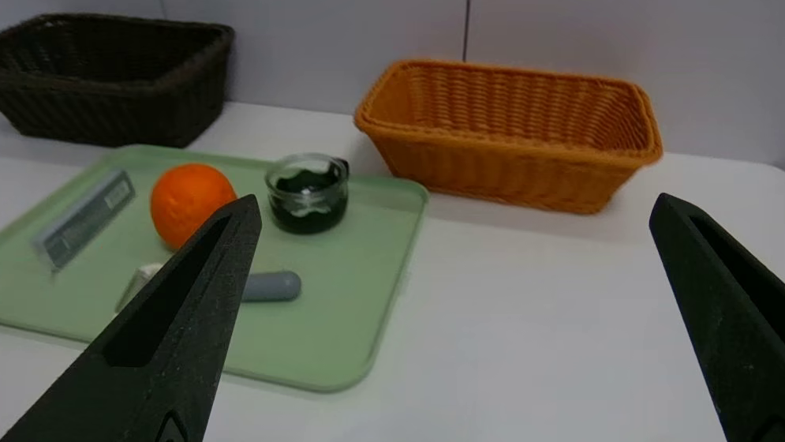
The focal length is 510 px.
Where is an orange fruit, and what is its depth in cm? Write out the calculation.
Pixel: (193, 189)
Edges: (154, 225), (217, 170)
Size in the image = sqrt((217 - 154)^2 + (225 - 170)^2) = 84 px
Actual size ≈ 7.0 cm
Distance from the camera = focal length * actual size / size in the image = 510 * 7.0 / 84 = 42.5 cm
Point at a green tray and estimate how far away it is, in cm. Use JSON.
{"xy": [305, 341], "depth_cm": 39.0}
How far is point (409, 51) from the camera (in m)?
0.631
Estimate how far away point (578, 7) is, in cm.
55.7
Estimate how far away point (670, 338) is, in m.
0.396
